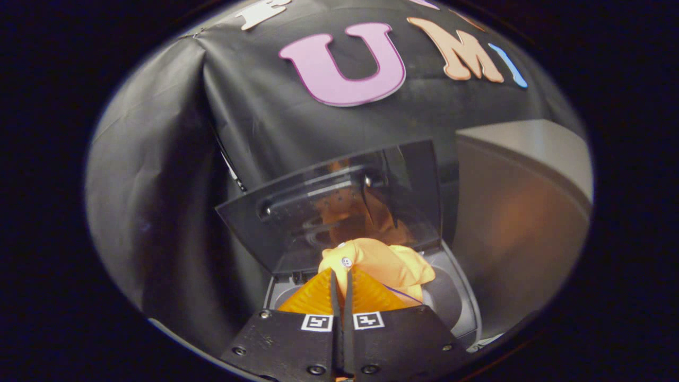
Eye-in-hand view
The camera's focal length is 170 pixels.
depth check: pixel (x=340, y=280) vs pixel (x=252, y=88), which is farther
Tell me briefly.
Farther: pixel (x=252, y=88)
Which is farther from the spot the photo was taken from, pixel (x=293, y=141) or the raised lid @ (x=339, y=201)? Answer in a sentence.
Pixel (x=293, y=141) sits farther back.
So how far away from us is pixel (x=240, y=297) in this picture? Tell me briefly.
Estimated at 30.5 centimetres.
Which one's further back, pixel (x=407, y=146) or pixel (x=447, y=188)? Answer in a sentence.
That's pixel (x=447, y=188).
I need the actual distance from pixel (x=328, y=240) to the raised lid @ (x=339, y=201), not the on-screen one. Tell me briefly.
8.2 centimetres
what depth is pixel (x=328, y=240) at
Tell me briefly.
26.7 centimetres from the camera.
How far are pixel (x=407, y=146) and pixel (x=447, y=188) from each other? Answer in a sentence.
I get 38.5 centimetres.
